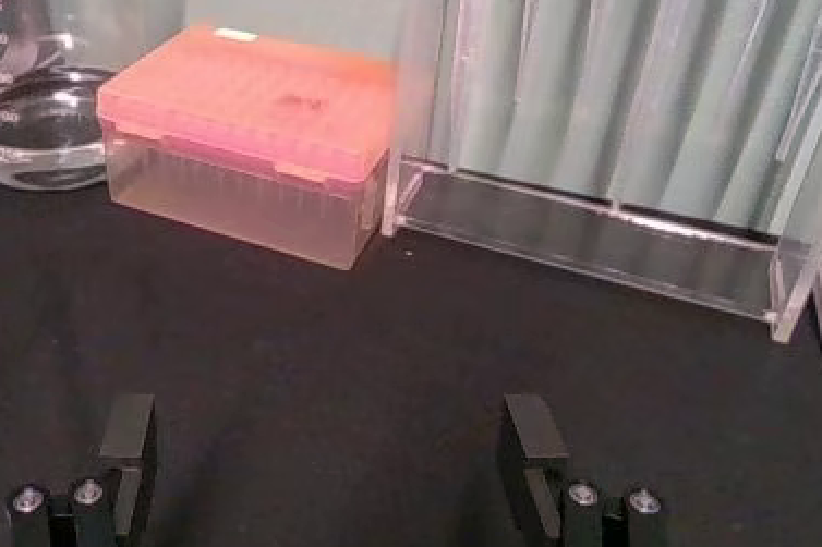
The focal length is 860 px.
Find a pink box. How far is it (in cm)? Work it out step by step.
Pixel: (243, 136)
Edge pixels: (98, 111), (385, 168)
Size in pixels = √((385 - 98)² + (168 - 111)²) = 293 px
True size ≈ 11.8 cm
Depth = focal length × true size / size in pixels = 860 × 11.8 / 293 = 34.6 cm
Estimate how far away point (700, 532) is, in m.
0.235
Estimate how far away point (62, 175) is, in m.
0.373
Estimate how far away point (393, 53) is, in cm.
39.2
